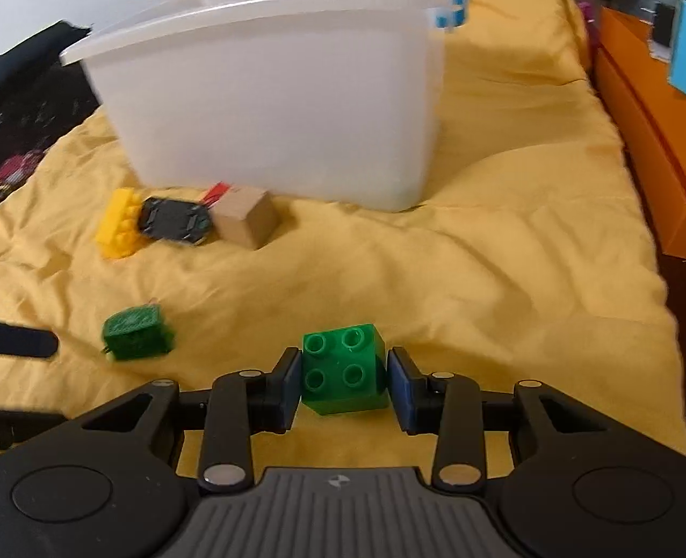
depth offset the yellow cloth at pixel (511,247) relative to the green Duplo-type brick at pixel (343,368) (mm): 75
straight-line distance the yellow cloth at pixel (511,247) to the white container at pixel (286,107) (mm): 151
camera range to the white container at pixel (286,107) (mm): 211
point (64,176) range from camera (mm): 347
